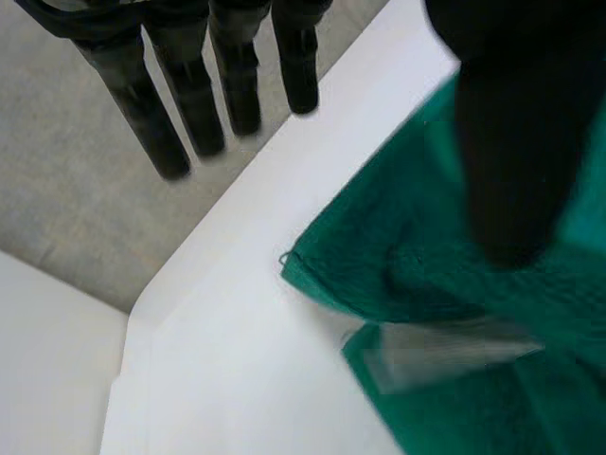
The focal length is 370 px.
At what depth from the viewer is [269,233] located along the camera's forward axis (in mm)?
361

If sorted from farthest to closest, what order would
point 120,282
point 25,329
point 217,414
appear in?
1. point 120,282
2. point 25,329
3. point 217,414

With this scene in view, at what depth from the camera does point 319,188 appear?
0.34 m

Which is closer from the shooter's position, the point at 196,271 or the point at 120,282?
the point at 196,271

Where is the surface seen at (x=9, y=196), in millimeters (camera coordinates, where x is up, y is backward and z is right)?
(44, -476, -380)

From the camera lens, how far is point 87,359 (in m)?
0.43

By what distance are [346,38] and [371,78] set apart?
0.18 metres

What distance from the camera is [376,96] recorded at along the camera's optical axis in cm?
37.1

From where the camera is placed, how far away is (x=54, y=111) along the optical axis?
1.509 ft

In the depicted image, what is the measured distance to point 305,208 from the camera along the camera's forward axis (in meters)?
0.34

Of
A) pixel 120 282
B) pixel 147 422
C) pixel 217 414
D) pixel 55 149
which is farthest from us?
pixel 120 282

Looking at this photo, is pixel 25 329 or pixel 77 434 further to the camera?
pixel 25 329

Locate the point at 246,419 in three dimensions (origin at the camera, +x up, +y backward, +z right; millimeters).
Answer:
(-116, -227, -35)

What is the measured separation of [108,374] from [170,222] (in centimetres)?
22.2

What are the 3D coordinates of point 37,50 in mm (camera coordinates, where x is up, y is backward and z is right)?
(212, -435, -314)

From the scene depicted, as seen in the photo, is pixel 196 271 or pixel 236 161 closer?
pixel 196 271

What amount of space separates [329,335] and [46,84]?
1.530 ft

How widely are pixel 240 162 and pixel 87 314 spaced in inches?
11.73

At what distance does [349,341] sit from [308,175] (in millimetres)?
210

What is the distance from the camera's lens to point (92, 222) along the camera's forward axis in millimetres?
519

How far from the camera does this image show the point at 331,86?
49.3cm

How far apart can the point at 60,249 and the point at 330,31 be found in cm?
49.5

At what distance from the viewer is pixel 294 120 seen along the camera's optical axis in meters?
0.53
